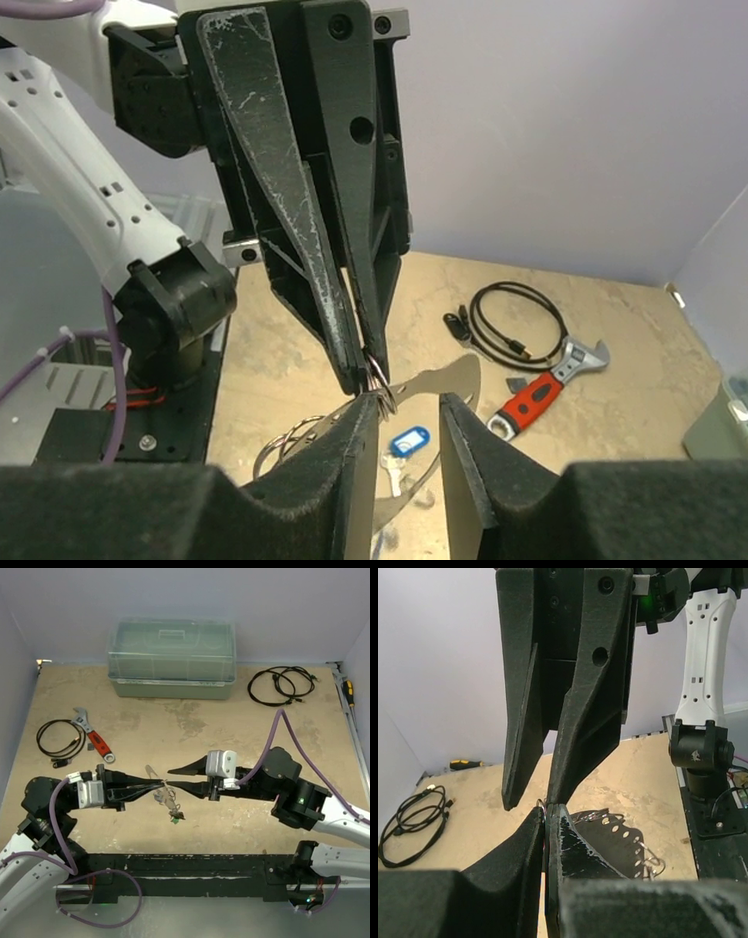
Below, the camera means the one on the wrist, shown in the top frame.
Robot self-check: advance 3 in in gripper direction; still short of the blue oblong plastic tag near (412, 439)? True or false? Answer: True
